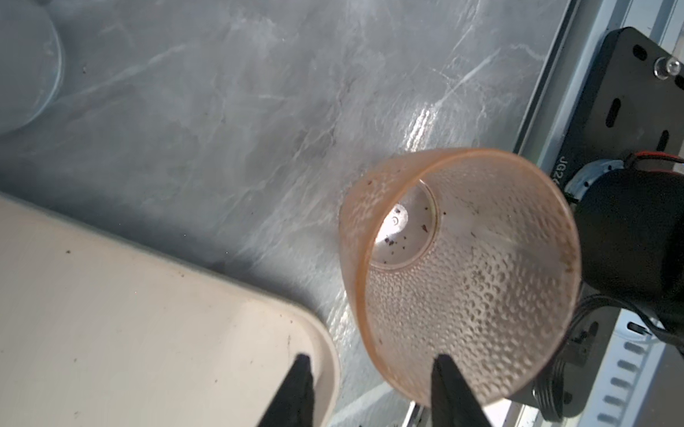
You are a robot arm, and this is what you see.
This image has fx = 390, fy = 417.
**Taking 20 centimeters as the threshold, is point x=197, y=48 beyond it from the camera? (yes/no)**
No.

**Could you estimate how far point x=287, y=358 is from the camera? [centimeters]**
About 19.0 centimeters from the camera.

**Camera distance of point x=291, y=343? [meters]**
About 0.189 meters.

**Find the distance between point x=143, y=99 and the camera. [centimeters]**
16.0 centimeters from the camera.

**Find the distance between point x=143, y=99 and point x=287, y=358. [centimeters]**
They're about 12.2 centimeters apart.

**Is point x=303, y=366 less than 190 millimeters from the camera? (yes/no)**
Yes.

